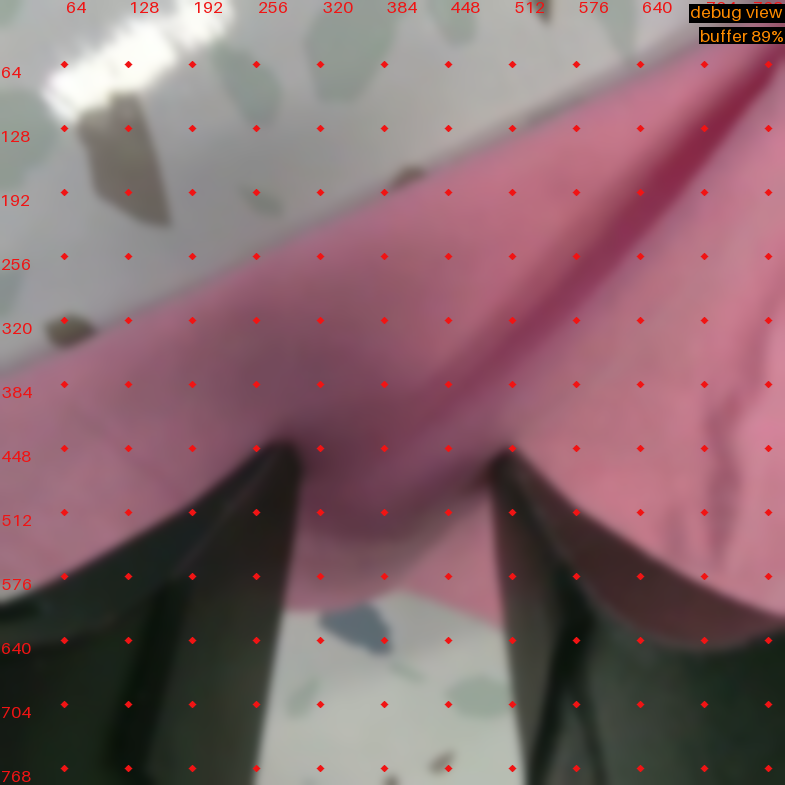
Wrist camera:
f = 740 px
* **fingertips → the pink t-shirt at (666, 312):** 6.2 centimetres.
